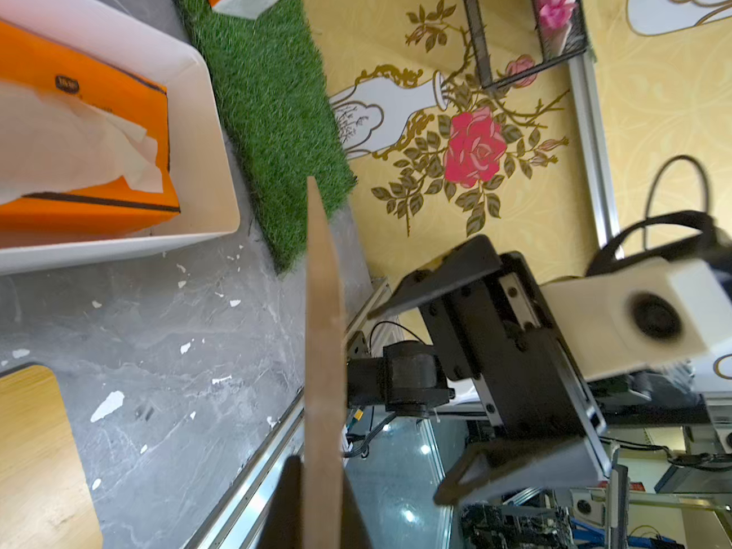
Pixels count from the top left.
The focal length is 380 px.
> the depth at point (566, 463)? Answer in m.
Depth: 0.195 m.
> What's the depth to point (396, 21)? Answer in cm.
Looks like 68.5 cm.
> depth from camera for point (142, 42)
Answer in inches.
About 8.6 in.
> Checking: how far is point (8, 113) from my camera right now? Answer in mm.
The camera is 142 mm from point (8, 113).
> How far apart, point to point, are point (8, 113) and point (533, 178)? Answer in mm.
Straight line: 725 mm.
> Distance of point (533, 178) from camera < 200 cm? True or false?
True
